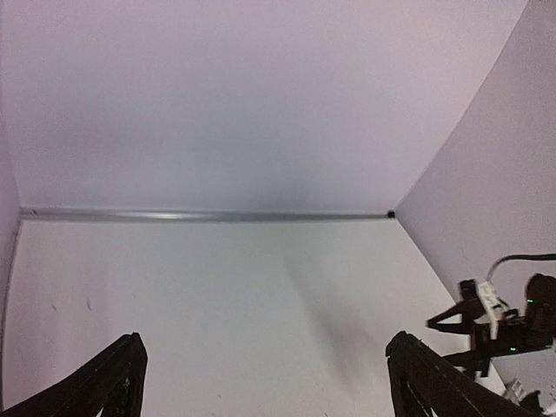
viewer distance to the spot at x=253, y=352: 47.1 centimetres.
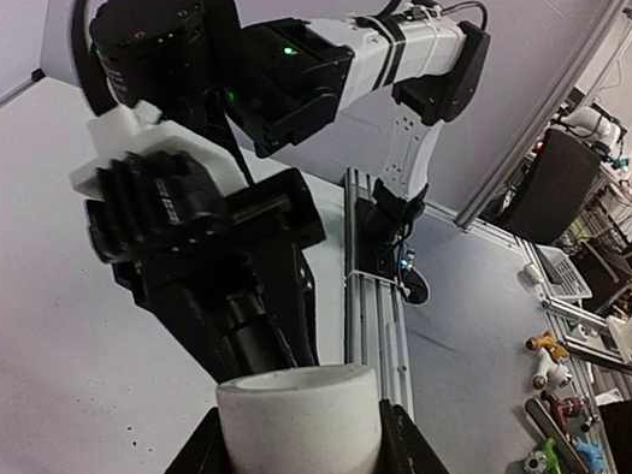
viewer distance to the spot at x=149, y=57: 15.4 centimetres.
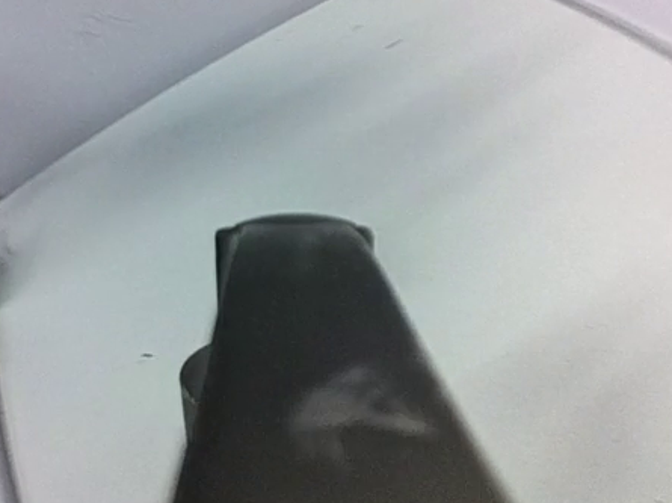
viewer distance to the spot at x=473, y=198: 39.7 centimetres.
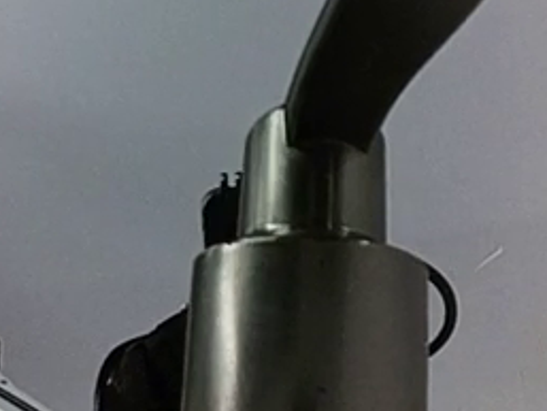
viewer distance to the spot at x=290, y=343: 7.8 centimetres.
